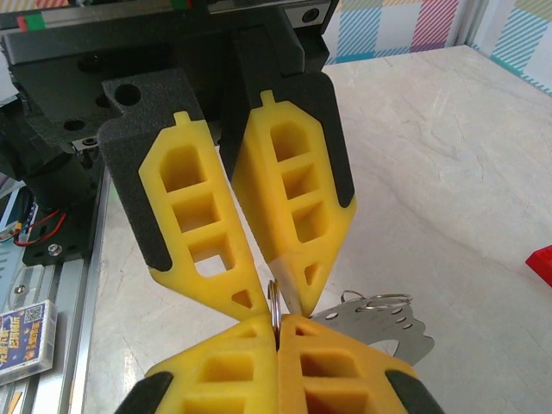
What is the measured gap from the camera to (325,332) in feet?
0.259

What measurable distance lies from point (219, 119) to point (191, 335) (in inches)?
9.47

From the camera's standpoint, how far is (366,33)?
27.47 inches

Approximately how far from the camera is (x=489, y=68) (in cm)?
63.0

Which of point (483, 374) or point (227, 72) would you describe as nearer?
point (227, 72)

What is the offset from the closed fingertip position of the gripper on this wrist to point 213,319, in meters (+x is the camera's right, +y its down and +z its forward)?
(-0.056, 0.069, 0.224)

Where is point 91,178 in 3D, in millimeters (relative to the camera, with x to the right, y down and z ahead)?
(-232, -38, 434)

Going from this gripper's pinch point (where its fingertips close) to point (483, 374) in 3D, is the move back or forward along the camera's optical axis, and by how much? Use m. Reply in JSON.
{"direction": "forward", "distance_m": 0.183}

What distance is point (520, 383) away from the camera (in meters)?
0.270

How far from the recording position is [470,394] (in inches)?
10.47

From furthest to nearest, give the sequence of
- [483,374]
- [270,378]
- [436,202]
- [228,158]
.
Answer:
[436,202] → [483,374] → [228,158] → [270,378]

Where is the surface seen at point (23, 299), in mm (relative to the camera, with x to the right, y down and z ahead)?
(-248, 92, 336)

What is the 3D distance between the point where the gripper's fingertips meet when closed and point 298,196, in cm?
3.9

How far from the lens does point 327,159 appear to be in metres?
0.097

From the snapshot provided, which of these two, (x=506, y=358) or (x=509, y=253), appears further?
(x=509, y=253)

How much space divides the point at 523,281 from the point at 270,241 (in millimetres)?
340

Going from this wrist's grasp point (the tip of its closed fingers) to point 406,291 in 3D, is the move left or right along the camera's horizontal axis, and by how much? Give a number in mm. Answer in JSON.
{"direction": "right", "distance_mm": 130}

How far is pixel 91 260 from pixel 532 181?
53.6 centimetres

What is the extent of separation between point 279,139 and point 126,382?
278 mm

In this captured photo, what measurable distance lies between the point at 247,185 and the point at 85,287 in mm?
314

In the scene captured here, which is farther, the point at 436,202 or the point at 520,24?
the point at 520,24

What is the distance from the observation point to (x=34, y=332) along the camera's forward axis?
0.290 metres

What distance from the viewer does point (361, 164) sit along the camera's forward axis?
0.458 m

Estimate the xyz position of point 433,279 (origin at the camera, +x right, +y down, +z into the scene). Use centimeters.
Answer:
(16.1, 7.2, 33.6)

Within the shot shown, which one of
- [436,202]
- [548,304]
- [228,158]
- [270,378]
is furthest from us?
[436,202]

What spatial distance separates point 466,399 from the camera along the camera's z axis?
264 mm

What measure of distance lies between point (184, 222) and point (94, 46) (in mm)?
47
